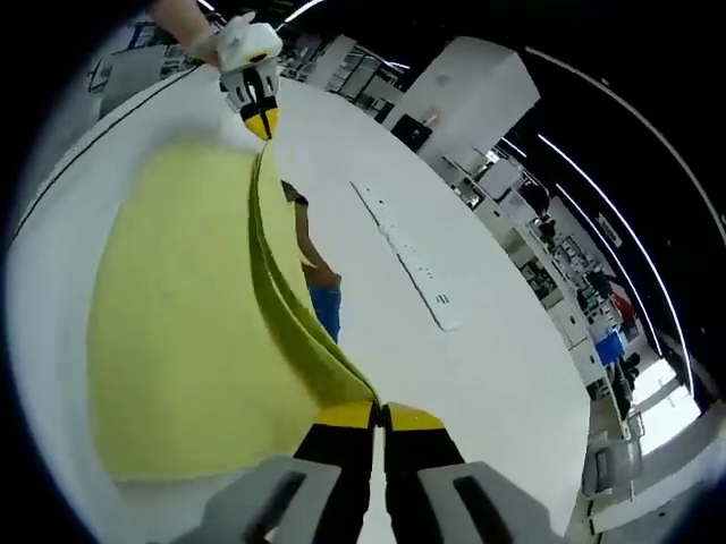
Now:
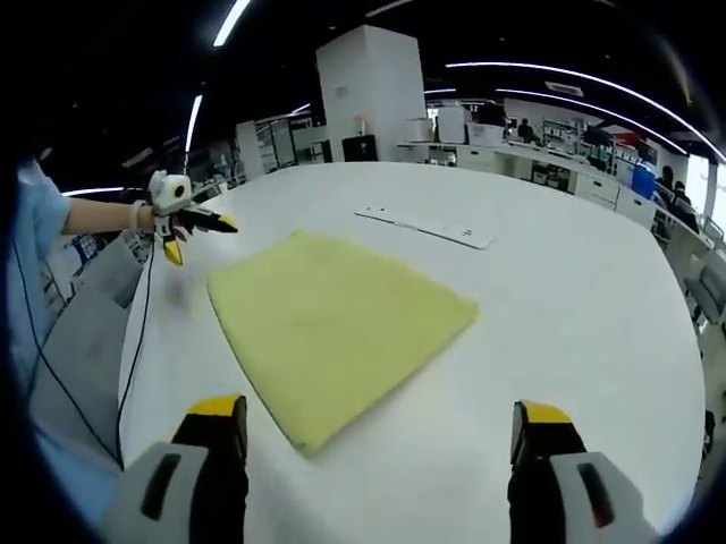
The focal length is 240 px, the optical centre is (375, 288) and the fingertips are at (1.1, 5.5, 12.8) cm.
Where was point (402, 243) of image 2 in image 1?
[368, 258]
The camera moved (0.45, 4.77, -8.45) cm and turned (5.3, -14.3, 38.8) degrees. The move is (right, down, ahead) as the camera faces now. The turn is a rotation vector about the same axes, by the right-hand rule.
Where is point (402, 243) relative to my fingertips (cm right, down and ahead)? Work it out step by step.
Same point in image 1: (368, 258)
Lens distortion: small
Corrected for the turn = (368, 258) rotated by (-5.3, 14.3, -38.8) degrees = (414, 270)
Disparity in y = 270 - 243 = 27 px
Pixels from centre = 270 - 288 = -18 px
Depth = (focal length * move down - pixels from centre * move ahead) / disparity = (240 * 4.77 - (-18) * (-8.45)) / 27 = (1144.8 - 152.1) / 27 = 992.7 / 27 = 36.8 cm
Right of the camera ≈ 4.1 cm
Down from the camera ≈ -7.1 cm
Offset = (right, down, depth) - fingertips = (4.1, -7.1, 36.8) - (1.1, 5.5, 12.8) = (3.0, -12.6, 24.0) cm
Is that point where the fingertips would close? no
